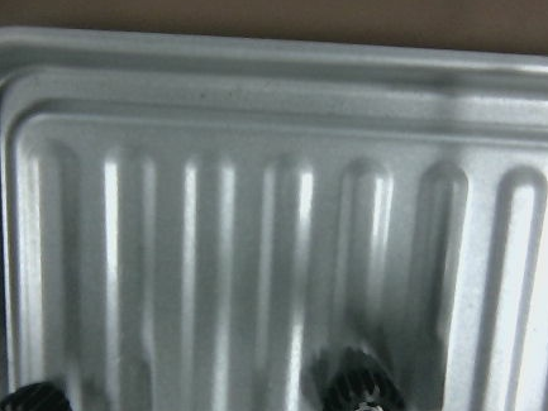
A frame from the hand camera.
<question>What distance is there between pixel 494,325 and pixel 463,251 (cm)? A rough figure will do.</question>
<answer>2</answer>
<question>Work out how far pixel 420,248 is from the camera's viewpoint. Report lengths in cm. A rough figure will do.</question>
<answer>15</answer>
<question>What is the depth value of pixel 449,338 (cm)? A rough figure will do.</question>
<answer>16</answer>
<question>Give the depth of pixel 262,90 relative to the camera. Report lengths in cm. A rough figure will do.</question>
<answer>15</answer>
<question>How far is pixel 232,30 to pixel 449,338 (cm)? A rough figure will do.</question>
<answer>10</answer>
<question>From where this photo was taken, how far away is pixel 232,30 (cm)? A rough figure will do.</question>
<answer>15</answer>
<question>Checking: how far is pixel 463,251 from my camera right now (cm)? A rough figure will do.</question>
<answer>15</answer>
